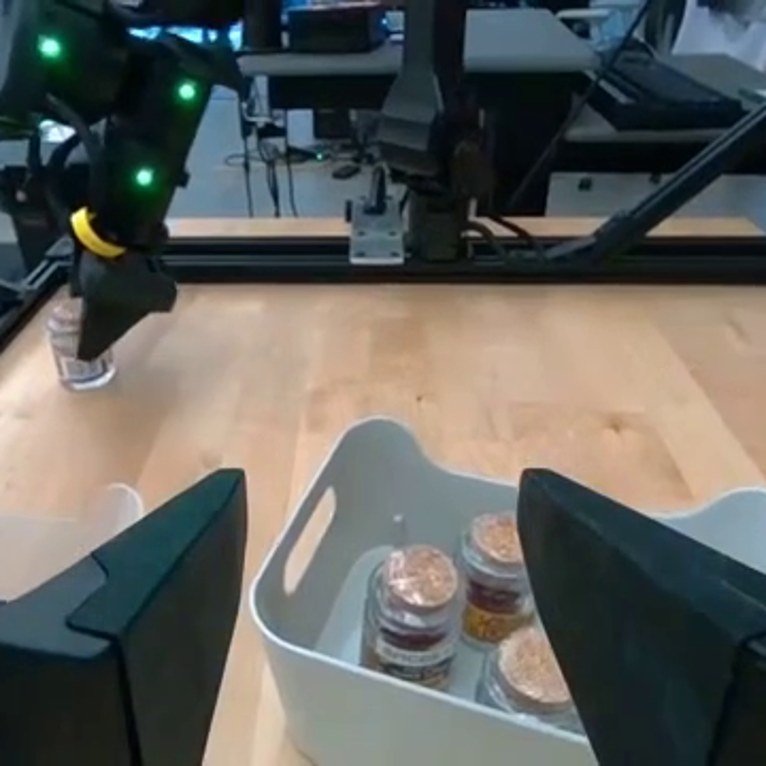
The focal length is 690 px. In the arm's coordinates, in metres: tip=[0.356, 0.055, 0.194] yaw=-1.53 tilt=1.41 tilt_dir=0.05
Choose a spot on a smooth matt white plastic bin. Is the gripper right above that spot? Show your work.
Smooth matt white plastic bin: at (367, 720)
Going straight down, the gripper lands: below the image
Offset right in the image: about 0.000 m
Offset up in the image: about 0.063 m
Image right, in the arm's axes = (cos(yaw), sin(yaw)) = (cos(-1.53), sin(-1.53)) = (0.041, -0.999)
Image up, in the arm's axes = (-sin(yaw), cos(yaw)) = (0.999, 0.041)
Move = offset right * image right + offset up * image up = 0.000 * (0.041, -0.999) + 0.063 * (0.999, 0.041) = (0.063, 0.003) m
New position = tip + move = (0.356, 0.055) + (0.063, 0.003) = (0.419, 0.058) m
Distance to move = sqrt(0.063^2 + 0.003^2) = 0.063 m
Lined up (within 0.02 m)? 0.063 >= 0.02, so no
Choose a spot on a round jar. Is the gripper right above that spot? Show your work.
Round jar: at (84, 373)
Going straight down, the gripper lands: below the image
Offset right in the image: about -0.190 m
Offset up in the image: about 0.361 m
Image right, in the arm's axes = (cos(yaw), sin(yaw)) = (cos(-1.53), sin(-1.53)) = (0.041, -0.999)
Image up, in the arm's axes = (-sin(yaw), cos(yaw)) = (0.999, 0.041)
Move = offset right * image right + offset up * image up = -0.190 * (0.041, -0.999) + 0.361 * (0.999, 0.041) = (0.353, 0.205) m
New position = tip + move = (0.356, 0.055) + (0.353, 0.205) = (0.709, 0.260) m
Distance to move = sqrt(0.353^2 + 0.205^2) = 0.408 m
Lined up (within 0.02 m)? 0.408 >= 0.02, so no
